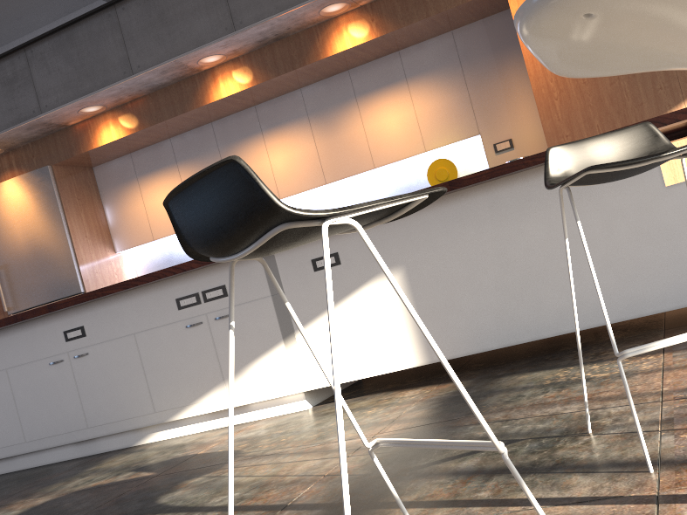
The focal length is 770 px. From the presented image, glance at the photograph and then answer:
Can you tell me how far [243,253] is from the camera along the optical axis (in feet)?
4.18

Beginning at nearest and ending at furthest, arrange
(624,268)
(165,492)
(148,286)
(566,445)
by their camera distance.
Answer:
(566,445) → (165,492) → (624,268) → (148,286)

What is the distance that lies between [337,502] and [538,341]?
2500 mm

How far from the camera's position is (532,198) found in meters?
3.66

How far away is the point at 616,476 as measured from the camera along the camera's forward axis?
1.77 metres

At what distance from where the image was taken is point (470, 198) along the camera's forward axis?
3.77 m

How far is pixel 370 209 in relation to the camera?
4.06 ft

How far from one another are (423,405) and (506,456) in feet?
7.11

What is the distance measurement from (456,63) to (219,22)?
6.36 ft

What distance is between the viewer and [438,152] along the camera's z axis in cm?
679

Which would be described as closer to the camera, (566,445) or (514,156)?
(566,445)

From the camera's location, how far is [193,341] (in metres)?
4.46

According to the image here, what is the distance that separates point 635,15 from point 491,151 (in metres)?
5.31

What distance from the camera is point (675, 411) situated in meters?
2.17

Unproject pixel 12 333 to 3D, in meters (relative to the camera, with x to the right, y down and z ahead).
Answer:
(-2.08, 0.48, 4.99)

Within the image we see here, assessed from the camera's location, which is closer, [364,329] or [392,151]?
[364,329]

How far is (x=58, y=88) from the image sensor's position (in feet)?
22.2

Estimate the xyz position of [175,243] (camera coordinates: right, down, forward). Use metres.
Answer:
(-1.69, -0.14, 7.94)

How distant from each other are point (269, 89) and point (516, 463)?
524 cm

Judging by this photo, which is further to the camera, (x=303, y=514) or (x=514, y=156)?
(x=514, y=156)

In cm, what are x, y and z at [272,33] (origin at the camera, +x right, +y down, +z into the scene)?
(-56, -179, 627)

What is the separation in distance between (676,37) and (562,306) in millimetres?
2535

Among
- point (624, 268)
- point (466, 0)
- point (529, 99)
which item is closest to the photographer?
point (624, 268)
